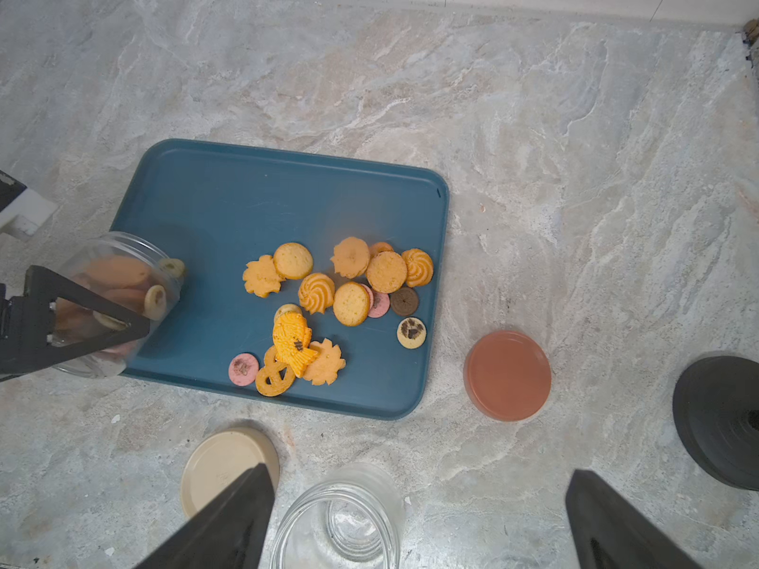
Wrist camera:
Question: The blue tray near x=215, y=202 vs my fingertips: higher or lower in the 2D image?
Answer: higher

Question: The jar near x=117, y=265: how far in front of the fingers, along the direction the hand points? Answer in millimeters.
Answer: 210 mm

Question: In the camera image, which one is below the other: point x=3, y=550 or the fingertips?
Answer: point x=3, y=550

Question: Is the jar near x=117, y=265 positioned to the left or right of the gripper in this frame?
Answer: left

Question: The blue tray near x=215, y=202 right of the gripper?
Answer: no

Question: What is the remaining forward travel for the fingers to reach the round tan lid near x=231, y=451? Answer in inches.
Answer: 5.7 in

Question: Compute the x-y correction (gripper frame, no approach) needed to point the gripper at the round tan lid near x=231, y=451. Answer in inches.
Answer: left by 7.0 in / down by 6.4 in

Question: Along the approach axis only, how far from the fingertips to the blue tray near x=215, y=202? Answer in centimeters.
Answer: 33.1 cm

